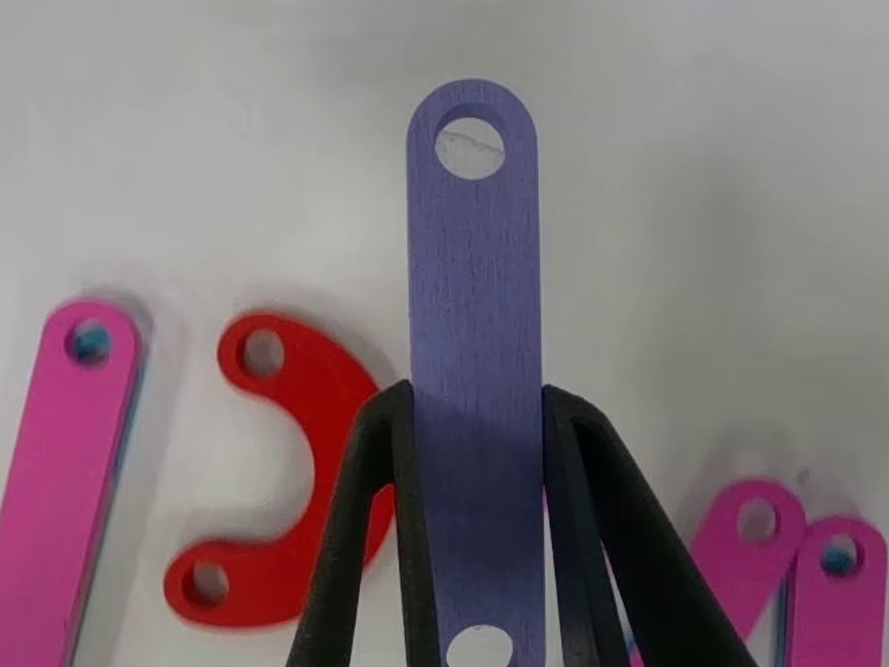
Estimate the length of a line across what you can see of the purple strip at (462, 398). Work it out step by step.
True size ~ 1.7 cm
Edges: (415, 400), (540, 397)
Apparent size = sqrt((540 - 415)**2 + (400 - 397)**2) = 125 px
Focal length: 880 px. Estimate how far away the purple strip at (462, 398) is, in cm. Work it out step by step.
Depth = focal length * true size / apparent size = 880 * 1.7 / 125 = 12.0 cm
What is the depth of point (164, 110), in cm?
18.7
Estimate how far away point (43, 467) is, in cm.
18.0
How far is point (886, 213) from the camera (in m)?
0.193
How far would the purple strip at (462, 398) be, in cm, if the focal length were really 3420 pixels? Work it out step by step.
Depth = focal length * true size / apparent size = 3420 * 1.7 / 125 = 46.5 cm
